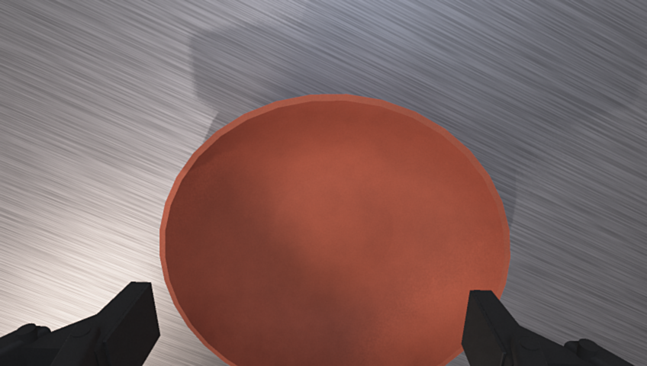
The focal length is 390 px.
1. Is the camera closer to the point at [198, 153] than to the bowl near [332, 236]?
Yes
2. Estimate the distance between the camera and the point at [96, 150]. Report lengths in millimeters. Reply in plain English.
Depth: 240 mm.
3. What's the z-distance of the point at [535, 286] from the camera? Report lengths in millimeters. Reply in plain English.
Roughly 262 mm from the viewpoint.
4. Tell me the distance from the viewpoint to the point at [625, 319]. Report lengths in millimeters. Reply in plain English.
268 mm from the camera.
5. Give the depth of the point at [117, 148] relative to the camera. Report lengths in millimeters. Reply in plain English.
239 mm or so.
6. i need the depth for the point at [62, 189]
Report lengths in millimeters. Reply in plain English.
The point at [62, 189] sits about 251 mm away.
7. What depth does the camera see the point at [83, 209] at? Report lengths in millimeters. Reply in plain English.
The point at [83, 209] sits about 255 mm away.
